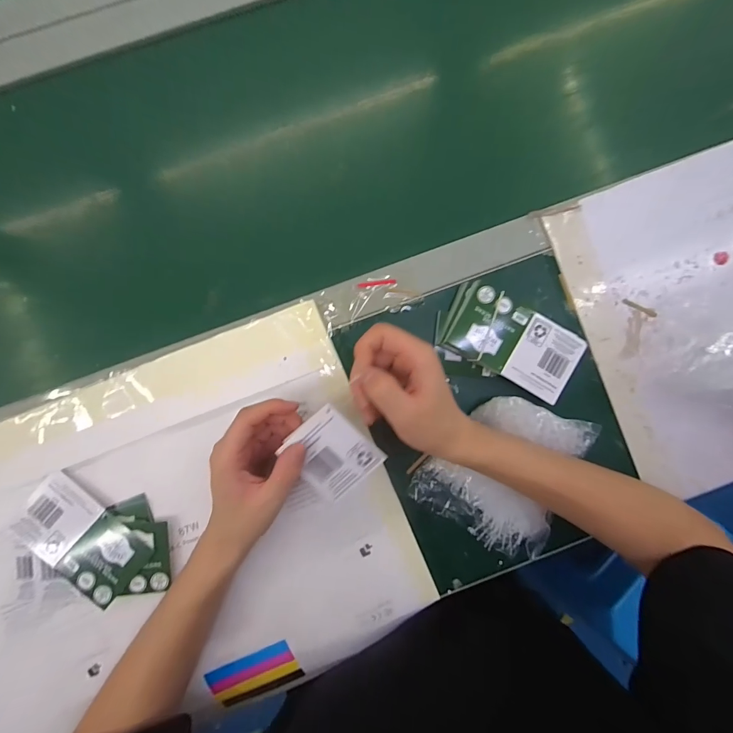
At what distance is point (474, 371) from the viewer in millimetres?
375

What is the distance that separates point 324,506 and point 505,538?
0.591 feet

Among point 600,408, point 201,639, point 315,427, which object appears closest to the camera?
point 315,427

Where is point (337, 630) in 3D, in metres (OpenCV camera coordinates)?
(-0.030, 0.272, 0.370)

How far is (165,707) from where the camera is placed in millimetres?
321

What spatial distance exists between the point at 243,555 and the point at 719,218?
0.590m

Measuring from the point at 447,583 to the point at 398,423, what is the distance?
218mm

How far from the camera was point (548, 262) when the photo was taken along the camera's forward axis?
377 millimetres

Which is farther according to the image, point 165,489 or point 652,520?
point 165,489

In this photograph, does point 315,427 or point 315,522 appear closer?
point 315,427

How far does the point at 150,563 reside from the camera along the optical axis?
0.348m

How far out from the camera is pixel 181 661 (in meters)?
0.324

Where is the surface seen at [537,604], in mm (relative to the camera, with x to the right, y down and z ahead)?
(176, 245, 370)

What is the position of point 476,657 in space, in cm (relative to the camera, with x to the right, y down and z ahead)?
(11.8, 31.4, 38.7)

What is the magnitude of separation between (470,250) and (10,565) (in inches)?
21.57

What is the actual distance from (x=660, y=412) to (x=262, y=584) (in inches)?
17.65

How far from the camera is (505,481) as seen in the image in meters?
0.312

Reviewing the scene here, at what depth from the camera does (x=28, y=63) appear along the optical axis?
0.392 meters

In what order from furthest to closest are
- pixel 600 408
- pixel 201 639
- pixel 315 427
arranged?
pixel 600 408 > pixel 201 639 > pixel 315 427

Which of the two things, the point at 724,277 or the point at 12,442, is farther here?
the point at 724,277

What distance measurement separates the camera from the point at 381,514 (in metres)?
0.365

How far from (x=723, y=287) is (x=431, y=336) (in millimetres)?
320

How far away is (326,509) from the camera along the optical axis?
1.194 ft
